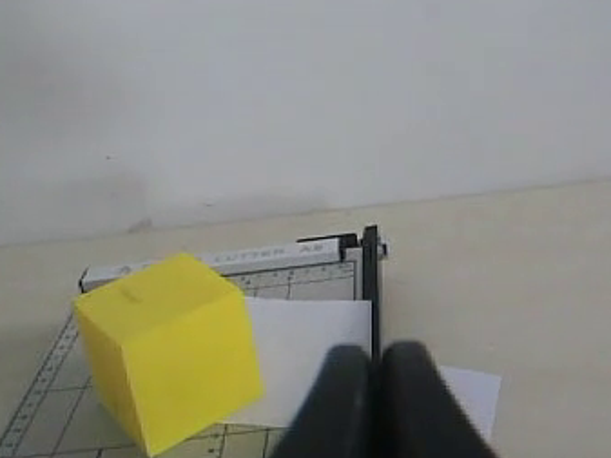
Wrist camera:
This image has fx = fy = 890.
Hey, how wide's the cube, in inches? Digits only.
3.3
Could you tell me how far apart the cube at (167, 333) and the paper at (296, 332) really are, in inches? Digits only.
4.0
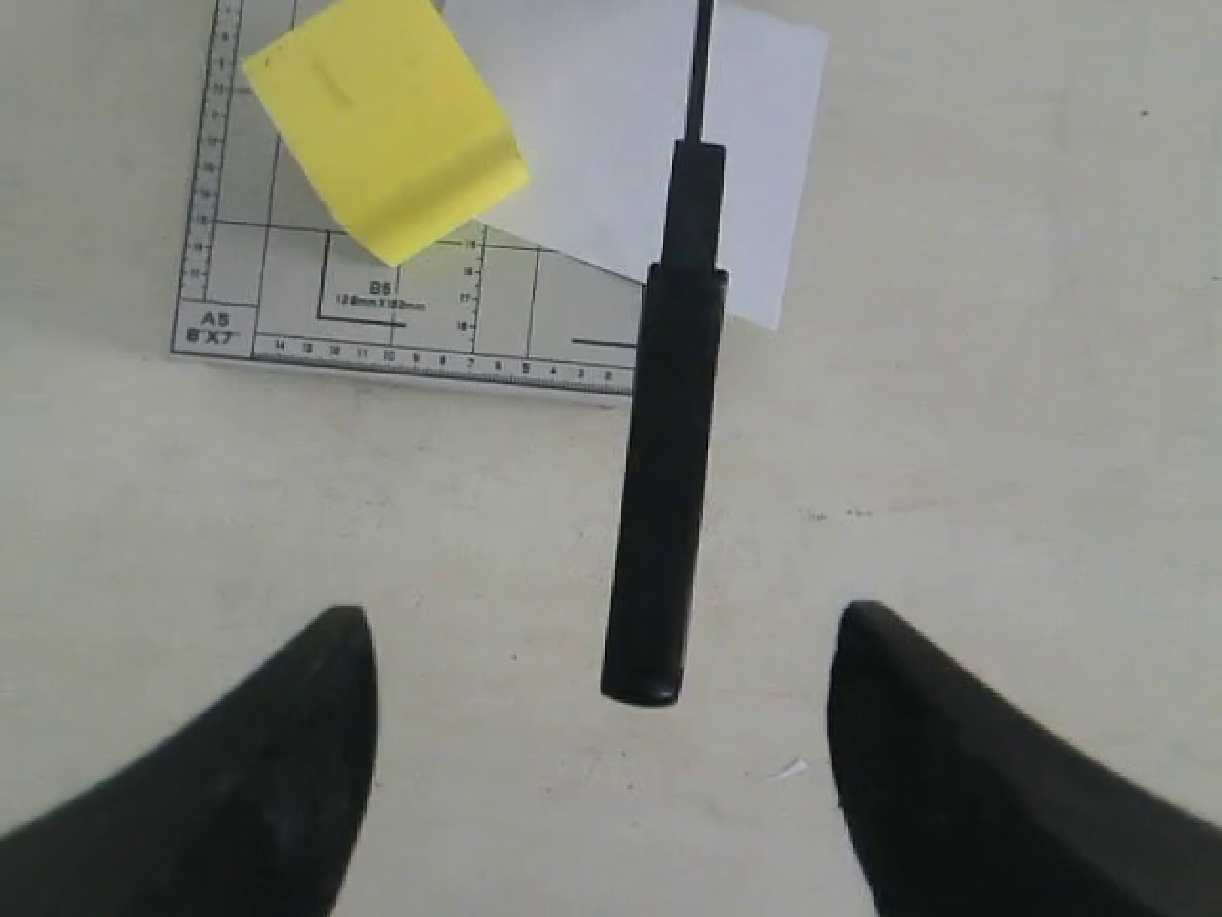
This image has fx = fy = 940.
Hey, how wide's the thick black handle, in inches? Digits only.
0.7
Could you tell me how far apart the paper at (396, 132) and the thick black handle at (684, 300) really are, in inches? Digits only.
4.7
